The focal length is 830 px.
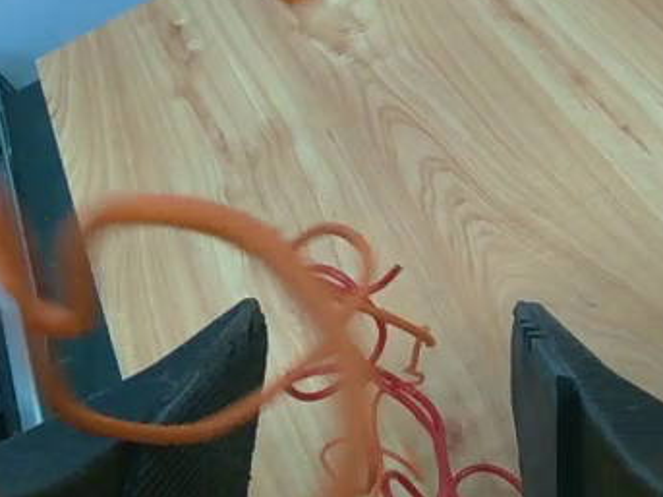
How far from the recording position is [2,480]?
0.074 metres

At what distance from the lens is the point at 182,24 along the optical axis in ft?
1.649

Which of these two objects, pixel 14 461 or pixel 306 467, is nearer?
pixel 14 461

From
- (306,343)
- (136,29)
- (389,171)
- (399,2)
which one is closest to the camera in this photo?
(306,343)

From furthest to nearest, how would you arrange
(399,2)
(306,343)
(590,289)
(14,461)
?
1. (399,2)
2. (306,343)
3. (590,289)
4. (14,461)

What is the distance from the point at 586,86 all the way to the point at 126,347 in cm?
24.4

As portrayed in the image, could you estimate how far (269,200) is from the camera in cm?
40.8

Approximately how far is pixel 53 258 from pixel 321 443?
0.635ft

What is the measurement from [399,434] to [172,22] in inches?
11.90

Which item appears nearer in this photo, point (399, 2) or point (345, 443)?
point (345, 443)

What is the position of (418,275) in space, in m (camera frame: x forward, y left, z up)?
(0.358, -0.038, -0.011)

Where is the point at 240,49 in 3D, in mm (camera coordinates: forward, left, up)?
(473, 50, 112)

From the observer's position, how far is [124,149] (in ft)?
1.514

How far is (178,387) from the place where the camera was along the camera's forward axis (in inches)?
4.11

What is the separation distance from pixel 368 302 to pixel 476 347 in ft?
0.172

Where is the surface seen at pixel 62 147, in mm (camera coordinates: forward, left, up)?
(478, 147, 56)

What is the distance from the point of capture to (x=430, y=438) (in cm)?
31.8

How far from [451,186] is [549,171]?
0.148 ft

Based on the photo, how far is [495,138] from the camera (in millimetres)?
381

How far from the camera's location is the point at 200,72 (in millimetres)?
475

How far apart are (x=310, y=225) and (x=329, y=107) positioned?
72 millimetres

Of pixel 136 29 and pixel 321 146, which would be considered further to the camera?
pixel 136 29

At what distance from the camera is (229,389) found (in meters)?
0.118
